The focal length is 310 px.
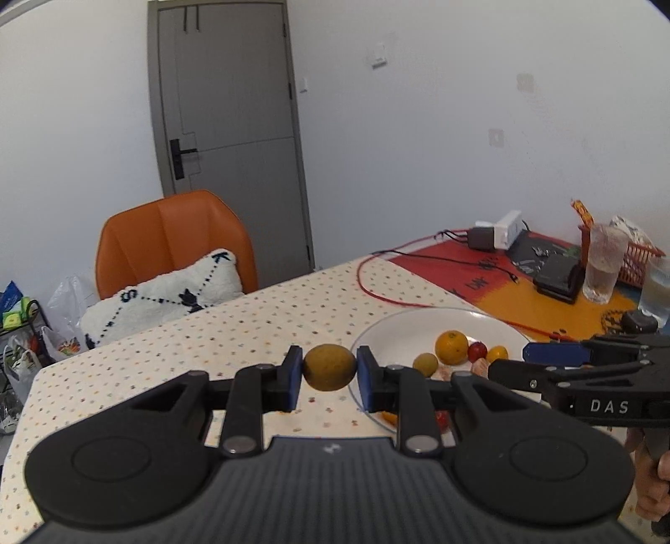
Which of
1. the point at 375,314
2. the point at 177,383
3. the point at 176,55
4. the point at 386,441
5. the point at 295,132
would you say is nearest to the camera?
the point at 386,441

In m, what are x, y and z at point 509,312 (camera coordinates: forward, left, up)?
(0.415, -0.270, -0.050)

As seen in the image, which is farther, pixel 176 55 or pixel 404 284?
pixel 176 55

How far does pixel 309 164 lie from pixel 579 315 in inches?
68.53

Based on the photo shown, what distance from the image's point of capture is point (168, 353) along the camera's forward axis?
0.397 meters

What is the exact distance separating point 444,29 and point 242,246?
97.6 centimetres

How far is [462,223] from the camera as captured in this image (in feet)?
3.303

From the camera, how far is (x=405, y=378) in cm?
10.0

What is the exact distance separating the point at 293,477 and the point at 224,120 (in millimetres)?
1898

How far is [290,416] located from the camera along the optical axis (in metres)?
0.292

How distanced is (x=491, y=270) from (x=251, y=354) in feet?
1.498

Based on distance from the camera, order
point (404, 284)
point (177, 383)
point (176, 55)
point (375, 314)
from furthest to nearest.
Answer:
point (176, 55) > point (404, 284) > point (375, 314) > point (177, 383)

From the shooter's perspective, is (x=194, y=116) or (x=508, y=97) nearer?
(x=508, y=97)

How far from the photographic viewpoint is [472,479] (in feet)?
0.150

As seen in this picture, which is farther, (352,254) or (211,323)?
(352,254)

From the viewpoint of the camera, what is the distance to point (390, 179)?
125.9cm

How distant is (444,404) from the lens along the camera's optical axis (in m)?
0.094

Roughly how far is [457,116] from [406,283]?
692mm

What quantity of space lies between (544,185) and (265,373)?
892mm

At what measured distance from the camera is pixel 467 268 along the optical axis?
562mm

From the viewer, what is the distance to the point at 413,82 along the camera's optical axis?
0.949 metres

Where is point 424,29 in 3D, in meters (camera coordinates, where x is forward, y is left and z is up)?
(0.793, -0.327, 0.876)

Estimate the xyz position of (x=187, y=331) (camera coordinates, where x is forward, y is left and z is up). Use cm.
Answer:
(45.1, 22.7, -8.1)
